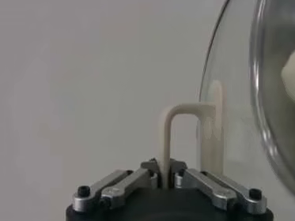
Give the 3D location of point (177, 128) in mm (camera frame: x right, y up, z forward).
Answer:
(59, -34, 513)

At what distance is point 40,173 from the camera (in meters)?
0.52

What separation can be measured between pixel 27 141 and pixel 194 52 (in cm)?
37.5

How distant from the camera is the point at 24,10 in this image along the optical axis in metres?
0.51

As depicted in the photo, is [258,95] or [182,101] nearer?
[258,95]

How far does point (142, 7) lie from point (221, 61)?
7.50 inches

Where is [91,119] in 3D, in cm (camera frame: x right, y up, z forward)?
(-10.9, -1.7, 51.5)

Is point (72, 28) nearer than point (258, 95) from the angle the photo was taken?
No

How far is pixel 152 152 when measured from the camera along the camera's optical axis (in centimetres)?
51.4

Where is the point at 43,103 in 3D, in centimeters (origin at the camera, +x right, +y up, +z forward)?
(-20.5, 1.5, 51.7)

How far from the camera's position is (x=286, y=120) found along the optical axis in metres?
0.30

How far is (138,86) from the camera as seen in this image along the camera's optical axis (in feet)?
1.68

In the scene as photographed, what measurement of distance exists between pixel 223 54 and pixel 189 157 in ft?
0.71

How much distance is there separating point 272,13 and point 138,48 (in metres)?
0.27

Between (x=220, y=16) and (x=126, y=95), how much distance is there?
244 millimetres

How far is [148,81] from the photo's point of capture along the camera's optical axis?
512 millimetres

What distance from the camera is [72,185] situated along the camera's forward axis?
51.7 centimetres

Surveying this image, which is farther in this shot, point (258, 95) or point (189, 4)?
point (189, 4)

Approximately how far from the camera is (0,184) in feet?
1.71

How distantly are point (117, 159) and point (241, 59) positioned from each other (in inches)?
12.35

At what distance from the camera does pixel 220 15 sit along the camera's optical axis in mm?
506
